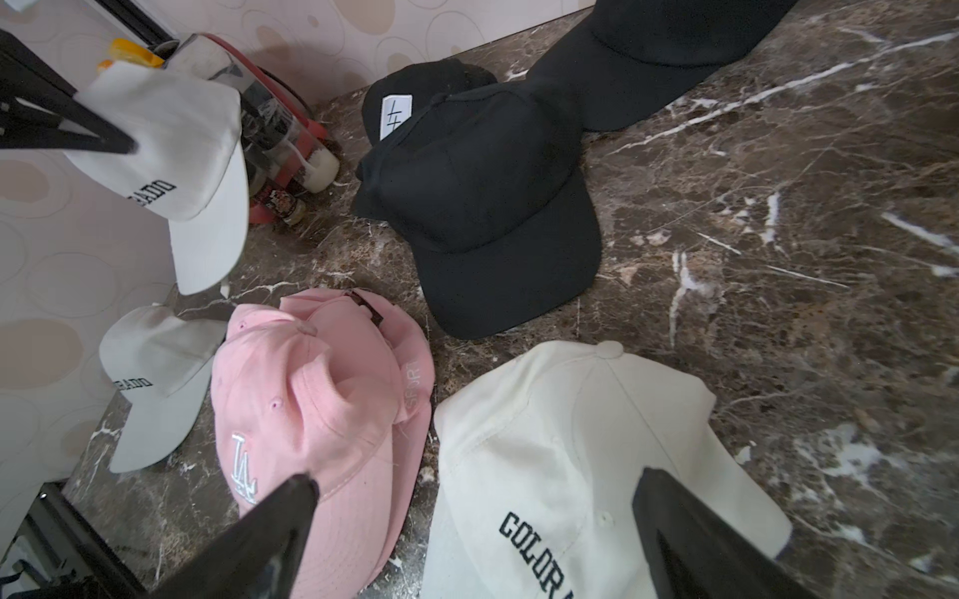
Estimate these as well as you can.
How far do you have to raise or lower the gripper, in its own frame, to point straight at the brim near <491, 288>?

It's 3.4 centimeters down in the gripper's frame.

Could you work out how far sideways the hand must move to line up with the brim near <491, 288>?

It comes to 0.9 centimeters right.

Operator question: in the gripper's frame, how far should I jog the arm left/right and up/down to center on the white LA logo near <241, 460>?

It's 15.2 centimeters left and 9.4 centimeters down.

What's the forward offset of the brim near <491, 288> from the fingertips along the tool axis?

19.9 centimeters ahead.

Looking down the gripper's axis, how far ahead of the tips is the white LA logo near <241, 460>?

Approximately 8.4 centimeters.

